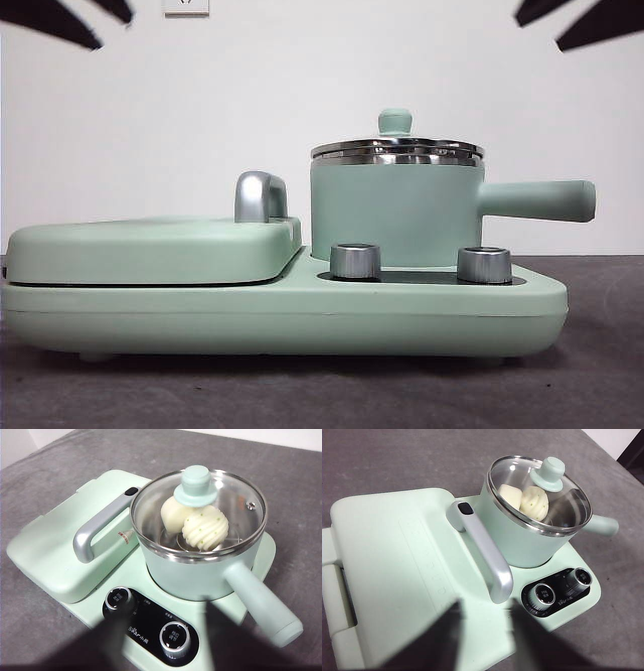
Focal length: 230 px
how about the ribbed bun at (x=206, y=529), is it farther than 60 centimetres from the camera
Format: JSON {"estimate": false}
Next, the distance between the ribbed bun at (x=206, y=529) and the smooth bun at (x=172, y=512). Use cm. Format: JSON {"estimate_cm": 5.3}
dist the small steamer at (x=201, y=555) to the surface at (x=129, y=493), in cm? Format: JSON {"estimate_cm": 16.5}
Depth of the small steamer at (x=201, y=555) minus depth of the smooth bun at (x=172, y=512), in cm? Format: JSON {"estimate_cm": -7.8}
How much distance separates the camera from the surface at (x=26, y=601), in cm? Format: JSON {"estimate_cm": 38.3}
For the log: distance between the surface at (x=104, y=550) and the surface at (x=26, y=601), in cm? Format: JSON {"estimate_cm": 18.3}
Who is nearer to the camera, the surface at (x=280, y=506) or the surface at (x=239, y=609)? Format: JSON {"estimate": "surface at (x=239, y=609)"}
